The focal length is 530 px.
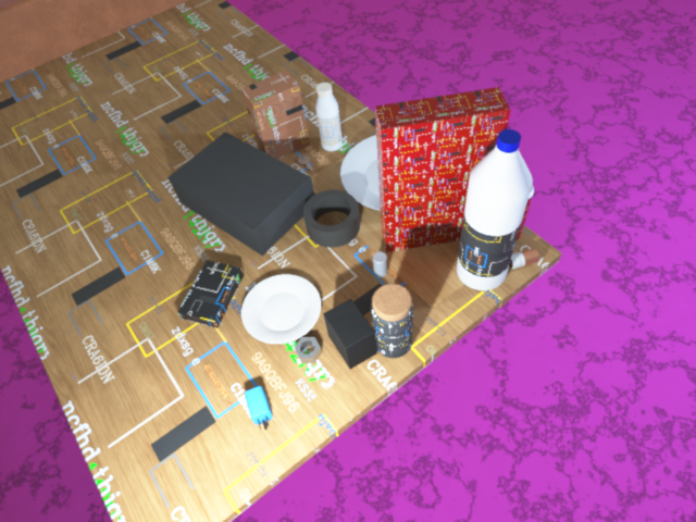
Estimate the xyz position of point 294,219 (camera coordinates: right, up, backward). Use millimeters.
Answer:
(-106, 82, -1043)

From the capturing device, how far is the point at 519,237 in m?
0.98

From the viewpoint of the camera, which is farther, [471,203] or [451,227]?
[451,227]

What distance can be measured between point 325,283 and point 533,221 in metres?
1.35

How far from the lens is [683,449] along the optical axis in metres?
1.54

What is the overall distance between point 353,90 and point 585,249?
134.3 cm

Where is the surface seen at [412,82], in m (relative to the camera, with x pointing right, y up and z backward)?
(0.321, 0.886, -2.630)

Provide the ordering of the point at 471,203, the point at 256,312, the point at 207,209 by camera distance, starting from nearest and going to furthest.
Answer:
the point at 471,203 < the point at 256,312 < the point at 207,209

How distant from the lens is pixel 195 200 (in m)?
1.04

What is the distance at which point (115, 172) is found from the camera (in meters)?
1.19

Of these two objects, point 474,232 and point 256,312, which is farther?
point 256,312

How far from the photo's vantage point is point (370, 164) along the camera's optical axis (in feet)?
3.71

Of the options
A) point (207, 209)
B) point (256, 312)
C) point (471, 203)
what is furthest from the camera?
point (207, 209)

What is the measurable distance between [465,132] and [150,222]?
667 mm

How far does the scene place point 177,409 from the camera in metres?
0.85

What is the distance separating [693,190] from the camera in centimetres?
208.5

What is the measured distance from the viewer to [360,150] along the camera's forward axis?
1.14 meters

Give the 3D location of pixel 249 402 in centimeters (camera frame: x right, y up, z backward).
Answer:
(-15.0, -21.6, -80.9)

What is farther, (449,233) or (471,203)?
(449,233)

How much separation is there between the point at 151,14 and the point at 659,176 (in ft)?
6.44

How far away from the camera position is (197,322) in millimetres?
939

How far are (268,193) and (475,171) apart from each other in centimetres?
41.4

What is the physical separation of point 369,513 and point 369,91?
1906 mm
